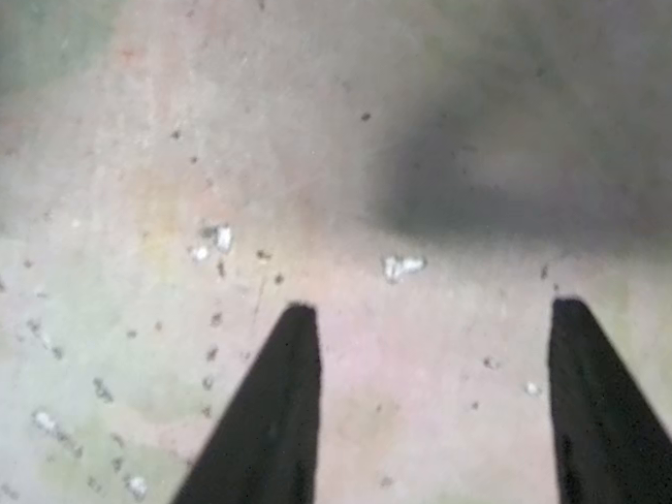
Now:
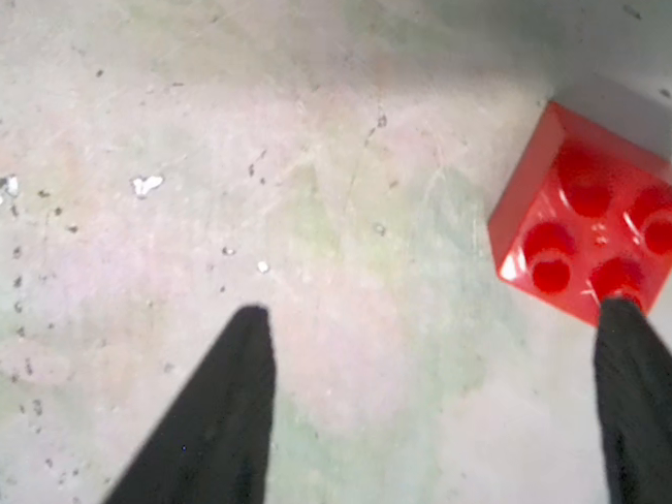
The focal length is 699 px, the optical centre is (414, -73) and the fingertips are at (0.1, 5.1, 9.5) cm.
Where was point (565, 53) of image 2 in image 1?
out of view
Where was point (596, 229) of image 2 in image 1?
out of view
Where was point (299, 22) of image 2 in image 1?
[654, 95]
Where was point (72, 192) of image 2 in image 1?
[302, 259]
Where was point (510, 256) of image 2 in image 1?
out of view
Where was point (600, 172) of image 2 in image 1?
out of view
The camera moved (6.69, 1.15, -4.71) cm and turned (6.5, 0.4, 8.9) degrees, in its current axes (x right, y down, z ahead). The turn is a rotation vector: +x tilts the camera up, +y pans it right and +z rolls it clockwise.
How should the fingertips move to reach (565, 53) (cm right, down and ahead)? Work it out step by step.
In image 1: out of view, so can't triangulate
Depth ≈ 15.6 cm
Right of the camera ≈ 3.4 cm
Down from the camera ≈ 2.6 cm
Offset = (right, down, depth) - fingertips = (3.4, 2.6, 15.6) - (0.1, 5.1, 9.5) = (3.3, -2.5, 6.1) cm
Is that point where the fingertips would close? no
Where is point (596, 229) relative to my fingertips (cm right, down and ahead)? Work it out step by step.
In image 1: out of view, so can't triangulate
Depth ≈ 13.9 cm
Right of the camera ≈ 3.6 cm
Down from the camera ≈ 5.6 cm
Offset = (right, down, depth) - fingertips = (3.6, 5.6, 13.9) - (0.1, 5.1, 9.5) = (3.5, 0.5, 4.4) cm
Is that point where the fingertips would close? no
